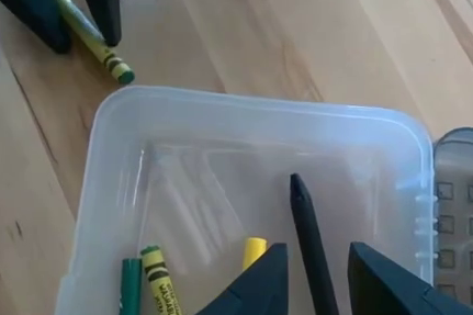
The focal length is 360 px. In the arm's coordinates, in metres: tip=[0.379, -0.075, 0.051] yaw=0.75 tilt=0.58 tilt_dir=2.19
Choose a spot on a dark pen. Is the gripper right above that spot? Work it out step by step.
Dark pen: at (305, 233)
Spot straight below the gripper: (293, 261)
Error right in the image ≈ 0.005 m
Error up in the image ≈ 0.013 m
Image right, in the arm's axes = (cos(yaw), sin(yaw)) = (cos(0.75), sin(0.75)) = (0.732, 0.682)
Image up, in the arm's axes = (-sin(yaw), cos(yaw)) = (-0.682, 0.732)
Move = error right × image right + error up × image up = 0.005 × (0.732, 0.682) + 0.013 × (-0.682, 0.732) = (-0.005, 0.013) m
Target = tip + move = (0.379, -0.075) + (-0.005, 0.013) = (0.374, -0.062) m
Distance to move = √((-0.005)² + 0.013²) = 0.014 m
Lined up (within 0.02 m)? 0.014 < 0.02, so yes
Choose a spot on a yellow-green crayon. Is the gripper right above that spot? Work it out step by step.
Yellow-green crayon: at (159, 284)
Spot straight below the gripper: (293, 261)
Error right in the image ≈ -0.058 m
Error up in the image ≈ -0.010 m
Image right, in the arm's axes = (cos(yaw), sin(yaw)) = (cos(0.75), sin(0.75)) = (0.732, 0.682)
Image up, in the arm's axes = (-sin(yaw), cos(yaw)) = (-0.682, 0.732)
Move = error right × image right + error up × image up = -0.058 × (0.732, 0.682) + (-0.010) × (-0.682, 0.732) = (-0.036, -0.047) m
Target = tip + move = (0.379, -0.075) + (-0.036, -0.047) = (0.343, -0.122) m
Distance to move = √((-0.036)² + (-0.047)²) = 0.059 m
Lined up (within 0.02 m)? 0.059 ≥ 0.02, so no
